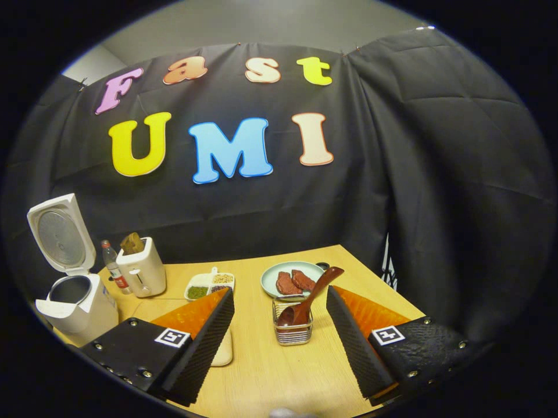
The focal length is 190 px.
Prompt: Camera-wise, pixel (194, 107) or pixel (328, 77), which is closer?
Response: pixel (194, 107)

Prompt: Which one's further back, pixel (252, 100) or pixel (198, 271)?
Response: pixel (252, 100)

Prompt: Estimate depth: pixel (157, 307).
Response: 380 millimeters

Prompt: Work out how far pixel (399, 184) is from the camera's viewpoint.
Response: 709 millimeters

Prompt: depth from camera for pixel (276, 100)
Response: 733 millimeters

